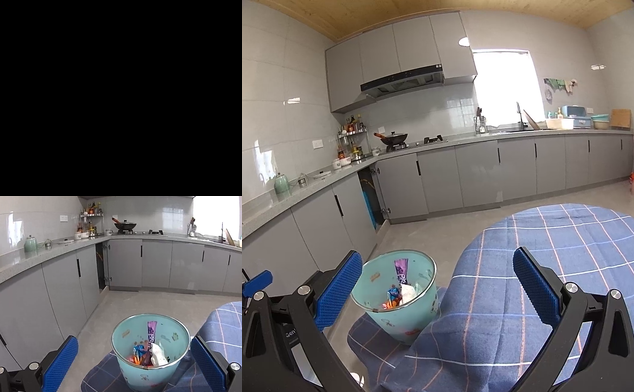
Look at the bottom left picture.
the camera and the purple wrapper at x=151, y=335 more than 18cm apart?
yes
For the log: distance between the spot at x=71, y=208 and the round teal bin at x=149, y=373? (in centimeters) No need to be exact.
Close to 214cm.
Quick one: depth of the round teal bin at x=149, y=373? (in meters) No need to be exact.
Maybe 0.29m.
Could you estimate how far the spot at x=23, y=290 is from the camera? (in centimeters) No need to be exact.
The spot at x=23, y=290 sits about 55cm away.
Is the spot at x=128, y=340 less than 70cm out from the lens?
yes
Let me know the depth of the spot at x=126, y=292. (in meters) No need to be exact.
Depth: 2.00m.
